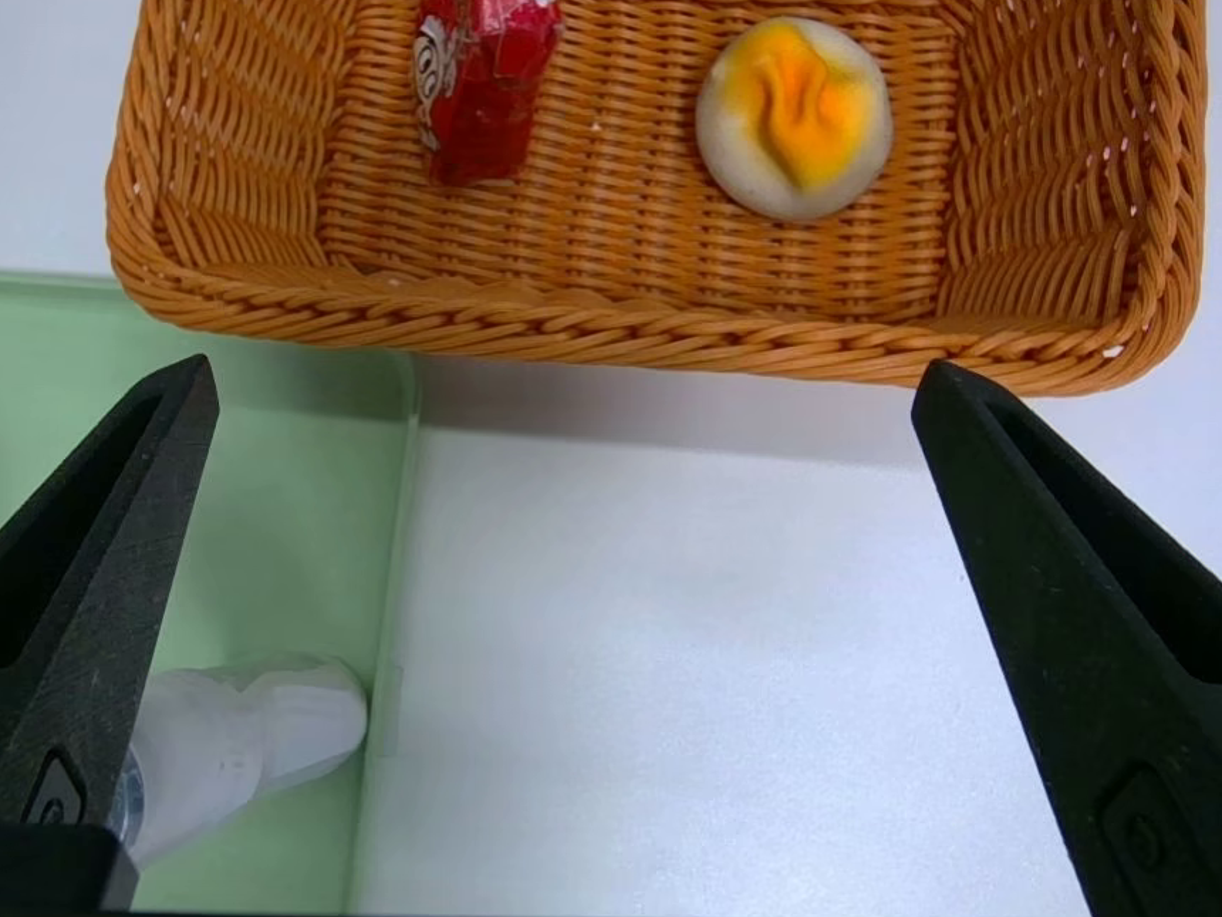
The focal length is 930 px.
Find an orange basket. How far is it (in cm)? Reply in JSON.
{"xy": [645, 326], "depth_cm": 24.1}
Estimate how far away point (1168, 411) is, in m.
0.307
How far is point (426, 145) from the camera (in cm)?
31.4
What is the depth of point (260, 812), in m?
0.315
